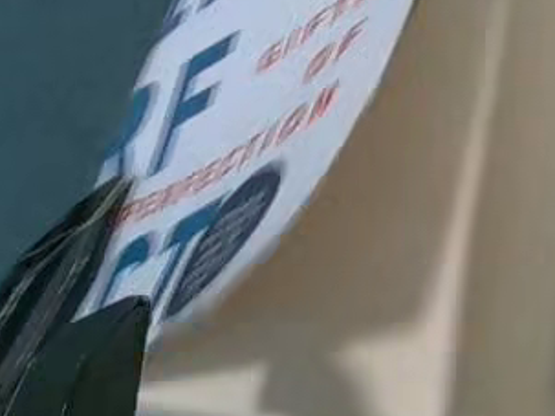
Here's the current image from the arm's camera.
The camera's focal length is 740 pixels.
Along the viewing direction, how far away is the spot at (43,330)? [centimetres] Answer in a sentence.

From the lens, the spot at (43,330) is about 18.7 centimetres away.

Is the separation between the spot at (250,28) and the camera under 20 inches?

Yes

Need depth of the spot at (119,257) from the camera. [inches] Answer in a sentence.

The distance between the lens and the spot at (119,257) is 7.4 inches.

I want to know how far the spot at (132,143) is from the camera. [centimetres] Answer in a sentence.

Looking through the camera, the spot at (132,143) is about 23.0 centimetres away.

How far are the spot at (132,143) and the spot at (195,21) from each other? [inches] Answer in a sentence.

The actual distance between the spot at (132,143) and the spot at (195,21) is close to 1.8 inches.

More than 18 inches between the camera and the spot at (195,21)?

No

